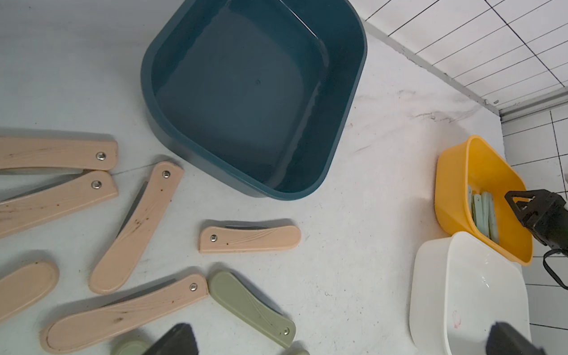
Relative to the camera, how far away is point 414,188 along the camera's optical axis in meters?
0.44

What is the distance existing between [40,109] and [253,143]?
0.16m

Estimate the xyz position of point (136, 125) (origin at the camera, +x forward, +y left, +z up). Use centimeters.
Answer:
(27.0, 11.7, 4.1)

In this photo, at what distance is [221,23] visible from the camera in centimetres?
32.0

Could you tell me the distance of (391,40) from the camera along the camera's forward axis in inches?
19.96

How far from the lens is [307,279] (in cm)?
32.5

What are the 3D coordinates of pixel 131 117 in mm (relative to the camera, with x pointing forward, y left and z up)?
(269, 121, 46)

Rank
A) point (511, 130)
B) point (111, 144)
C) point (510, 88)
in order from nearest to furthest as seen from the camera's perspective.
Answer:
1. point (111, 144)
2. point (510, 88)
3. point (511, 130)

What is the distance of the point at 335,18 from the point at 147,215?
11.01 inches

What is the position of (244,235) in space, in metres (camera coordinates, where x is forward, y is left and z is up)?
(0.289, 0.033, -0.049)

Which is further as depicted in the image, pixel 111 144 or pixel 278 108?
pixel 278 108

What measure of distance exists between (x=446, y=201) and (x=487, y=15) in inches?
11.60

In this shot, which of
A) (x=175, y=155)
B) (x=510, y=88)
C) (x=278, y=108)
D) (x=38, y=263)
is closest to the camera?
(x=38, y=263)

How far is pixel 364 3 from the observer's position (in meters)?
0.45

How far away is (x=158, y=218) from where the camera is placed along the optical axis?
10.20 inches

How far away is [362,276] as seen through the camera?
1.193ft

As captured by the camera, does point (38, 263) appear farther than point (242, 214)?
No

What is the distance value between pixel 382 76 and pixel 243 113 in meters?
0.25

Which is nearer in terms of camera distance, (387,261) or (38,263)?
(38,263)

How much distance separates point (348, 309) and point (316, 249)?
0.252 feet

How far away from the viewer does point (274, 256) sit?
0.31 metres

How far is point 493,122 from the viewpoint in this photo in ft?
2.10

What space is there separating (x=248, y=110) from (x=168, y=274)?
0.16 m
